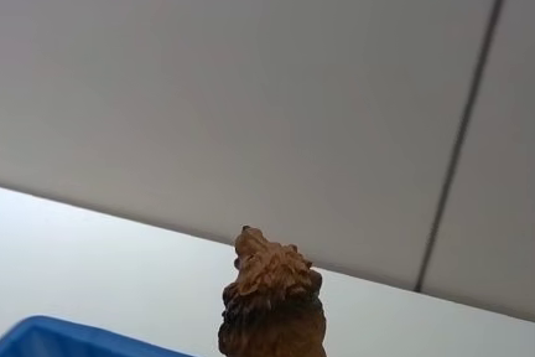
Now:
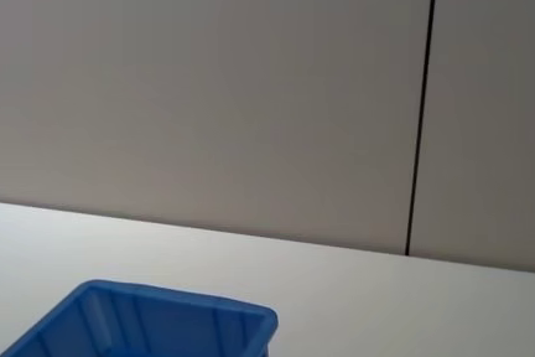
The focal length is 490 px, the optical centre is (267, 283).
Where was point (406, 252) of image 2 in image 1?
[418, 287]
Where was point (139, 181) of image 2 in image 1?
[108, 166]
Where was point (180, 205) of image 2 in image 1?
[156, 200]
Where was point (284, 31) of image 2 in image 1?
[306, 8]
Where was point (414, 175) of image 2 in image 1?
[442, 203]
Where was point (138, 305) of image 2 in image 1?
[94, 355]
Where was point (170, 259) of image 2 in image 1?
[140, 270]
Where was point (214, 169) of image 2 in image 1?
[201, 164]
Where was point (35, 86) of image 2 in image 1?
out of view
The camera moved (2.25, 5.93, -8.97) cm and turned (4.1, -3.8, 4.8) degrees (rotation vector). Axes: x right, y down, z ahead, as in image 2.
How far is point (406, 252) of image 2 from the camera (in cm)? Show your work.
Same point in image 1: (418, 287)
Lens distortion: small
With the camera's turn undone = (418, 287) rotated by (-4.1, 3.8, -4.8) degrees = (456, 308)
Disparity in y = 308 - 252 = 56 px
Pixels from centre = 308 - 283 = 25 px
Depth = (focal length * move down - pixels from centre * move ahead) / disparity = (490 * 5.93 - 25 * (-8.97)) / 56 = (2905.7 - (-224.25)) / 56 = 3129.95 / 56 = 55.9 cm
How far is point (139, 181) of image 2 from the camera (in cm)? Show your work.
Same point in image 1: (108, 166)
Lens distortion: small
With the camera's turn undone = (108, 166) rotated by (-4.1, 3.8, -4.8) degrees = (138, 216)
Disparity in y = 216 - 181 = 35 px
Pixels from centre = 216 - 283 = -67 px
Depth = (focal length * move down - pixels from centre * move ahead) / disparity = (490 * 5.93 - (-67) * (-8.97)) / 35 = (2905.7 - 600.99) / 35 = 2304.71 / 35 = 65.8 cm
